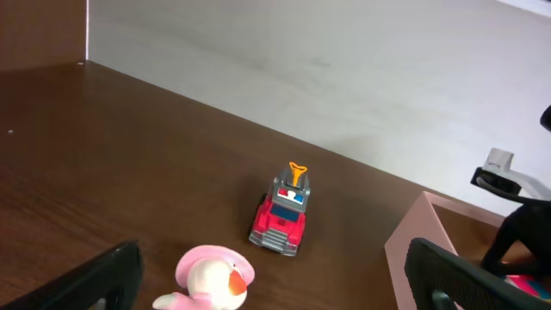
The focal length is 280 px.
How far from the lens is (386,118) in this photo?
1.906ft

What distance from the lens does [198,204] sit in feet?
1.179

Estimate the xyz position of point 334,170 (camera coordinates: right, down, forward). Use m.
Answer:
(0.116, 0.030, 0.557)

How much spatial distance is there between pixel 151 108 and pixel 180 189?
0.805ft

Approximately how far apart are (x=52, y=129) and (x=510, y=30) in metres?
0.751

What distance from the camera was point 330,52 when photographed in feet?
1.800

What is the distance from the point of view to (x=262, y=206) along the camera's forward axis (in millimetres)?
335

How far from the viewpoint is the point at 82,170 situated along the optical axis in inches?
13.58

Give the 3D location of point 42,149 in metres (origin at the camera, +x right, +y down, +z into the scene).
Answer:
(-0.301, -0.008, 0.356)

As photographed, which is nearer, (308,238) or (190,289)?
(190,289)

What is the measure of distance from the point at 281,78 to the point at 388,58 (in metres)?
0.213

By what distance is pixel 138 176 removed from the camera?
36.9cm

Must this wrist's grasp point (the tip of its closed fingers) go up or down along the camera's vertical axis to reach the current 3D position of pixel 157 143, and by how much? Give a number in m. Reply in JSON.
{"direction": "up", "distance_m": 0.053}

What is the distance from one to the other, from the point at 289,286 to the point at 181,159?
247 mm

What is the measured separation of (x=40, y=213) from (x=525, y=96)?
759 millimetres

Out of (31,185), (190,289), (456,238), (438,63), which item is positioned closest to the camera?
(190,289)

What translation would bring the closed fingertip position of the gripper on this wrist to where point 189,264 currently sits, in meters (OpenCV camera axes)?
(-0.071, 0.058, 0.137)

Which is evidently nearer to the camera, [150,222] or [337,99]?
[150,222]

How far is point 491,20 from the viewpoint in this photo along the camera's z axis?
1.566ft

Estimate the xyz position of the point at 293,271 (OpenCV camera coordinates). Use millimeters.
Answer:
(19, 130, 313)

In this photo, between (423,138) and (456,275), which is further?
(423,138)

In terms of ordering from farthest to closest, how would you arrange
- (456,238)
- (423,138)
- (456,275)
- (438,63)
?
1. (423,138)
2. (438,63)
3. (456,238)
4. (456,275)

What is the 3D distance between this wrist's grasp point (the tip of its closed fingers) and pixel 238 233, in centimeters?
25.3

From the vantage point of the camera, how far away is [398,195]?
0.554 metres

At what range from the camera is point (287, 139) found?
24.16 inches

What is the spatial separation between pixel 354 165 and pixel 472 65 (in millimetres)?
286

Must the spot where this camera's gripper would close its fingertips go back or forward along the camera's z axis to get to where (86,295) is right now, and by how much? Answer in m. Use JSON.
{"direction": "back", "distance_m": 0.027}
